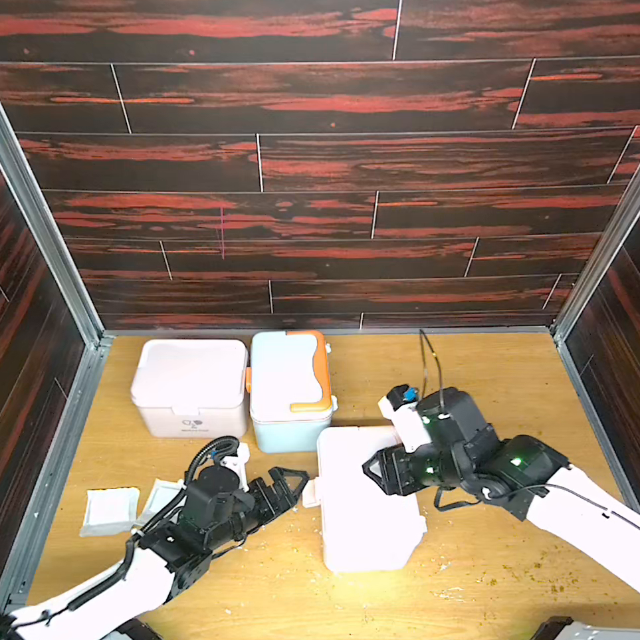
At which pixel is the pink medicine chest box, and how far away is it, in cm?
(182, 389), 93.1 cm
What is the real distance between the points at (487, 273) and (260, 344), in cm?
54.8
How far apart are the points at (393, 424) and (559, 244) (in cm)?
67.1
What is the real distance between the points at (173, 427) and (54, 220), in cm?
49.9
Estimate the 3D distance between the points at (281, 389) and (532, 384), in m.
0.60
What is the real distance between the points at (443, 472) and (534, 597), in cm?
40.2
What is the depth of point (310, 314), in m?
1.22
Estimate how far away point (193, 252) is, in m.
1.05
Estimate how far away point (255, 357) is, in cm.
98.6
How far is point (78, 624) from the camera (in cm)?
47.6
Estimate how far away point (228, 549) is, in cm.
71.9
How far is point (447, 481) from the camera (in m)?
0.62
